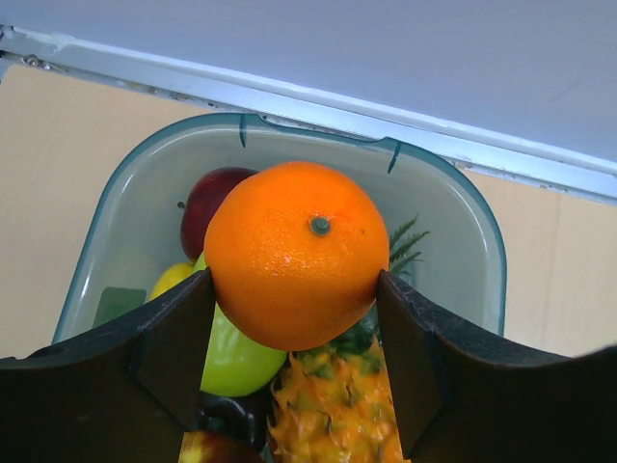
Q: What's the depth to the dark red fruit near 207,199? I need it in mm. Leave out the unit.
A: 242
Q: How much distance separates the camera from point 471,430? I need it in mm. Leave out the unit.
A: 65
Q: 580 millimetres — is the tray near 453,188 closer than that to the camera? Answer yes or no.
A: Yes.
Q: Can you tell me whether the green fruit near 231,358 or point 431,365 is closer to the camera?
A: point 431,365
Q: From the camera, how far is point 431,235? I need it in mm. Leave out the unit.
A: 251
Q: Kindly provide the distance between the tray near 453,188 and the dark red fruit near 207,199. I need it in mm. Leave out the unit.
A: 156
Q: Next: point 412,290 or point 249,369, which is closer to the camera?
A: point 412,290
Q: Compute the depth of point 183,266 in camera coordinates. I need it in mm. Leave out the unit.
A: 262
